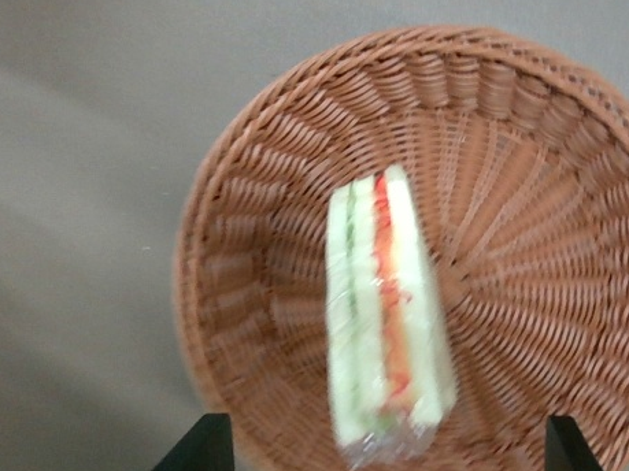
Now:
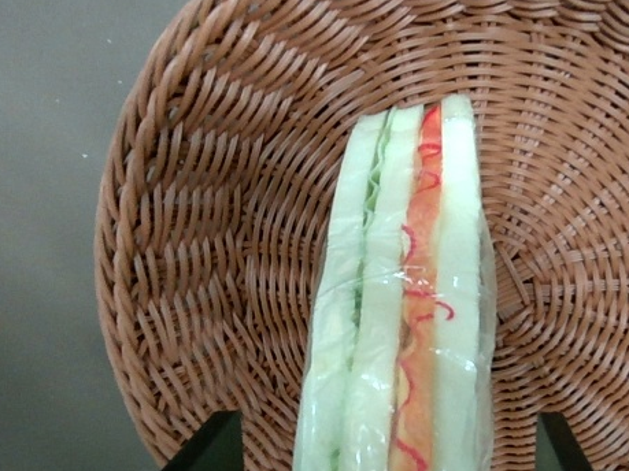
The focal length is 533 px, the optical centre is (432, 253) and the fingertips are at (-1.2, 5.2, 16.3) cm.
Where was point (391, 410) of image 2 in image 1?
[383, 357]
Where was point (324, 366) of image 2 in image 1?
[339, 342]
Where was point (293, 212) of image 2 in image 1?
[299, 260]
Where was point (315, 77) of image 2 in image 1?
[300, 168]
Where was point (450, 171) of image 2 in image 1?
[396, 215]
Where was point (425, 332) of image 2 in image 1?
[395, 311]
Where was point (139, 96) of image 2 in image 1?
[193, 201]
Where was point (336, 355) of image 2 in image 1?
[344, 334]
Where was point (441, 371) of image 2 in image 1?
[409, 330]
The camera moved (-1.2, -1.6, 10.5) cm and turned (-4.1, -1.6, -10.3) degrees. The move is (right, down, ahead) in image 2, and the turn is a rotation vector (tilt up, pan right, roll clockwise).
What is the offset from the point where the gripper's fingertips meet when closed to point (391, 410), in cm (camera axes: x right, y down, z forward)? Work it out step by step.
Same point in image 1: (383, 357)
Lens distortion: small
Without the rotation = (383, 357) rotated by (4.1, 1.6, 10.3) degrees = (384, 309)
Disparity in y = 309 − 410 = -101 px
Pixels from centre = 309 − 253 = 56 px
Depth = (focal length × move down − pixels from centre × move ahead) / disparity = (533 × (-1.6) − 56 × 10.5) / (-101) = (-852.8 − 588) / (-101) = -1440.8 / (-101) = 14.3 cm
Right of the camera = (x − centre x) × depth / focal length = (391 − 432) × 14.3 / 533 = -1.1 cm
Down from the camera = (y − centre y) × depth / focal length = (410 − 253) × 14.3 / 533 = 4.2 cm
Offset = (right, down, depth) − fingertips = (-1.1, 4.2, 14.3) − (-1.2, 5.2, 16.3) = (0.1, -1.0, -2.0) cm
If I closed now, would that point be between the fingertips? maybe
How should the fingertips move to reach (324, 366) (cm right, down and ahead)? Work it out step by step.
Same point in image 1: (339, 342)
Lens distortion: small
Without the rotation = (339, 342) rotated by (4.1, 1.6, 10.3) degrees = (344, 287)
Disparity in y = 287 − 366 = -79 px
Pixels from centre = 287 − 253 = 34 px
Depth = (focal length × move down − pixels from centre × move ahead) / disparity = (533 × (-1.6) − 34 × 10.5) / (-79) = (-852.8 − 357) / (-79) = -1209.8 / (-79) = 15.3 cm
Right of the camera = (x − centre x) × depth / focal length = (324 − 432) × 15.3 / 533 = -3.1 cm
Down from the camera = (y − centre y) × depth / focal length = (366 − 253) × 15.3 / 533 = 3.2 cm
Offset = (right, down, depth) − fingertips = (-3.1, 3.2, 15.3) − (-1.2, 5.2, 16.3) = (-1.9, -2.0, -1.0) cm
If I closed now, would that point be between the fingertips? no
